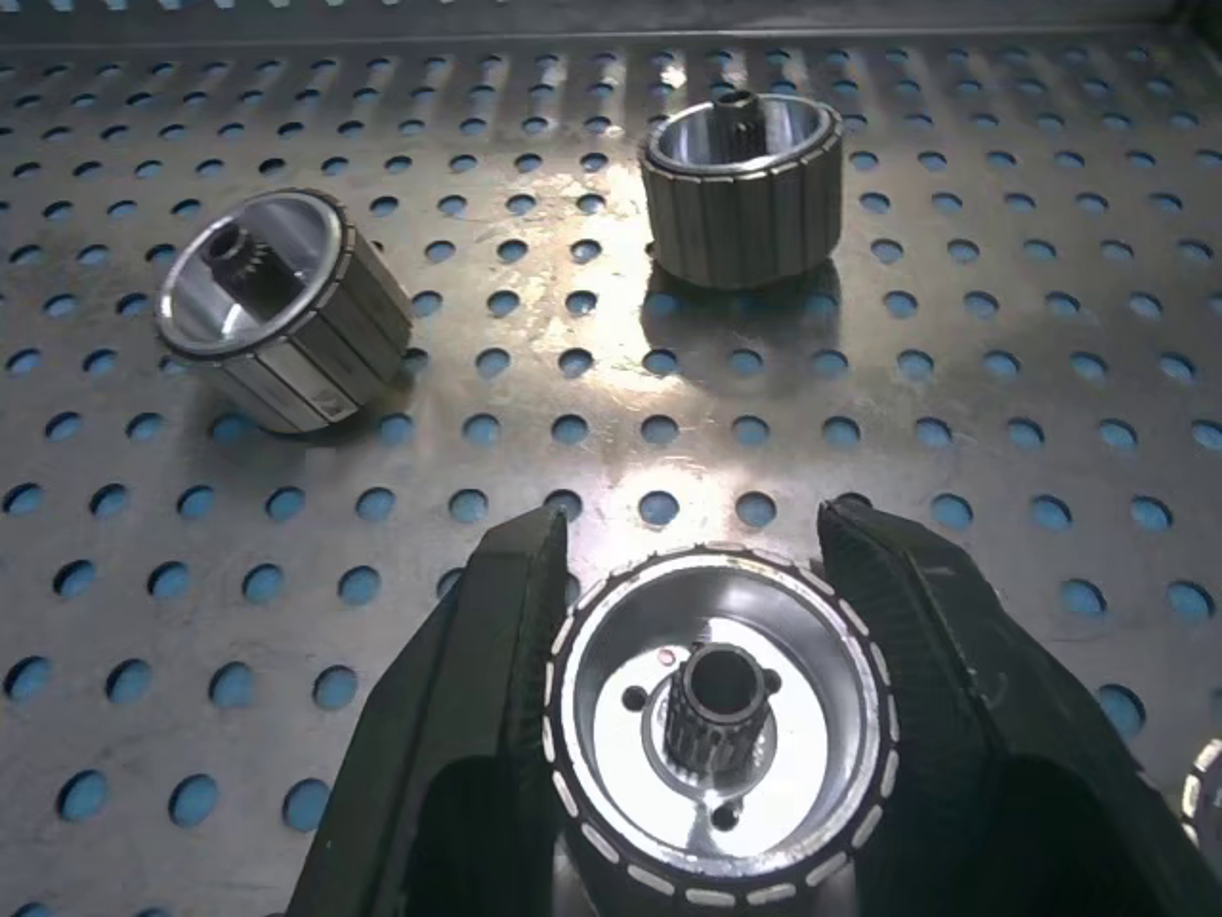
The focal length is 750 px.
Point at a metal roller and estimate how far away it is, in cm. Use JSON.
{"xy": [277, 300], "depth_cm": 12.4}
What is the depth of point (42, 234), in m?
0.177
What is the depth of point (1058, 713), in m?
0.065
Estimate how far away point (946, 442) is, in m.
0.129
